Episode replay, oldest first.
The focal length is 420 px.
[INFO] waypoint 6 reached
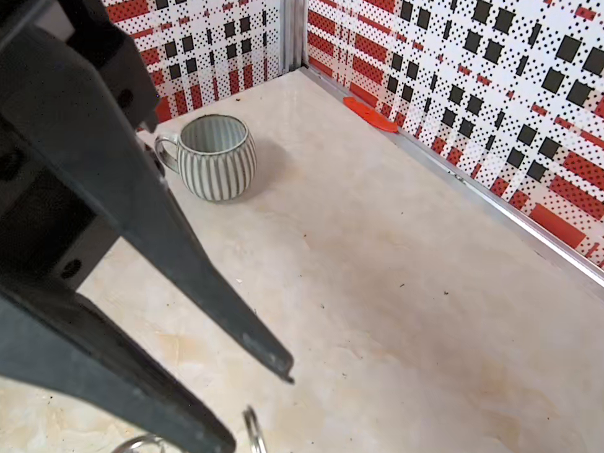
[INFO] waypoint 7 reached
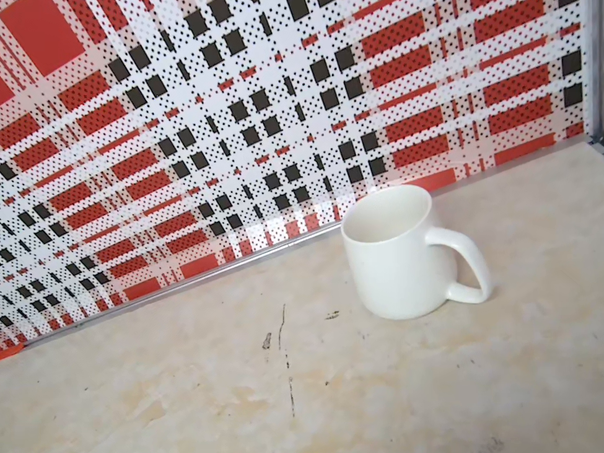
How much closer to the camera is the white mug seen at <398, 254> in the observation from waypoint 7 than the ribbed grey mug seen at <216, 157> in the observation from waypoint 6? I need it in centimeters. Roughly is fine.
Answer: 15
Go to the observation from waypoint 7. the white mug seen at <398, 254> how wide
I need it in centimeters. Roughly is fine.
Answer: 10
